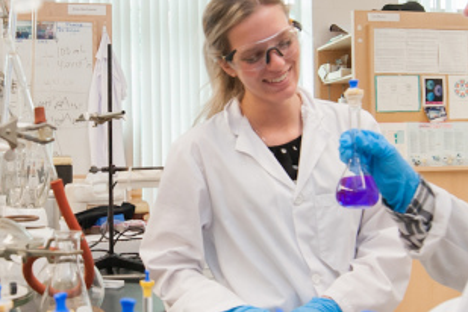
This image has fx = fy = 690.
**please estimate depth for the flask with purple liquid @ (x=355, y=171)
(Unit: inches) Format: JSON**
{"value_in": 41.6}

**please estimate depth for the blue latex glove @ (x=382, y=165)
(Unit: inches) Format: JSON**
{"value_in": 41.6}

**please estimate depth for the safety glasses @ (x=267, y=49)
(Unit: inches) Format: JSON**
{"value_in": 47.1}

**please estimate depth for the woman wearing safety glasses @ (x=265, y=193)
(Unit: inches) Format: JSON**
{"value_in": 46.6}

